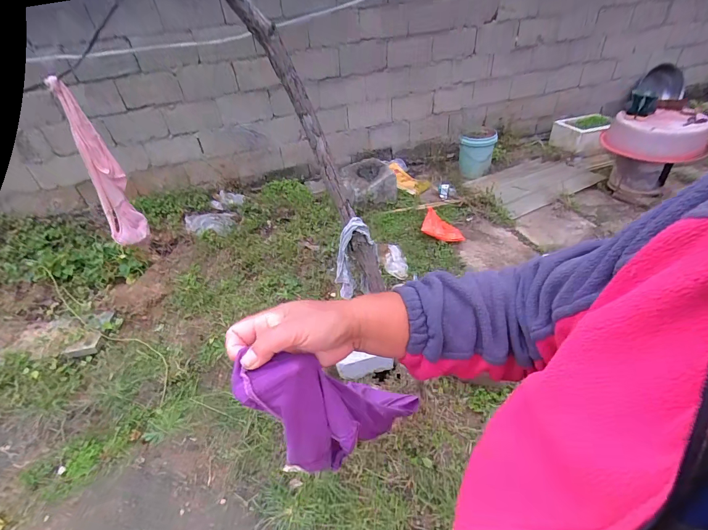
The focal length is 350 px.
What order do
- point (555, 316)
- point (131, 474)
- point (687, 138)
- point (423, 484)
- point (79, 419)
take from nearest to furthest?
point (555, 316) < point (423, 484) < point (131, 474) < point (79, 419) < point (687, 138)

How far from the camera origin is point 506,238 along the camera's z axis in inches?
90.79

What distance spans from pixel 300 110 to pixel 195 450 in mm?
1313

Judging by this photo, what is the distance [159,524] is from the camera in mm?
1223

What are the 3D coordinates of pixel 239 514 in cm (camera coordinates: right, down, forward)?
(-39.7, 86.7, 122.5)

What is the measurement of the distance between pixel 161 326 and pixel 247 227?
995 millimetres

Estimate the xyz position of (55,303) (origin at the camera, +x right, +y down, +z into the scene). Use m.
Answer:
(-1.756, 0.227, 2.076)

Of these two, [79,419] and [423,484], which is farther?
[79,419]

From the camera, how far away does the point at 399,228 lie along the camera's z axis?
8.096 ft

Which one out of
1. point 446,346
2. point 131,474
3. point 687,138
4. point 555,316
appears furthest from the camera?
point 687,138

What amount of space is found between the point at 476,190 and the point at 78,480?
2.725 metres

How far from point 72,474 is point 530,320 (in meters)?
1.834

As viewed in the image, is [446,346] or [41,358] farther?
[41,358]

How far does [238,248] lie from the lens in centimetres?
246.3

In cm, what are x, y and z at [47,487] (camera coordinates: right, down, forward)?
(-115.0, 83.7, 132.6)

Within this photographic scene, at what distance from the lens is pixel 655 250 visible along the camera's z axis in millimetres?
202

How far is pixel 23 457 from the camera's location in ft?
4.778

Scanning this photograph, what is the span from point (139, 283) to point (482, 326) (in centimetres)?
231.9

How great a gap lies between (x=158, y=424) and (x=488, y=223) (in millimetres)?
2198

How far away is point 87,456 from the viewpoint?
1.440 metres

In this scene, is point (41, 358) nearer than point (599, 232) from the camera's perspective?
Yes

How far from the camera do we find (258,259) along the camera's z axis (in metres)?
2.371

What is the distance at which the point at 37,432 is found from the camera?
4.966 feet
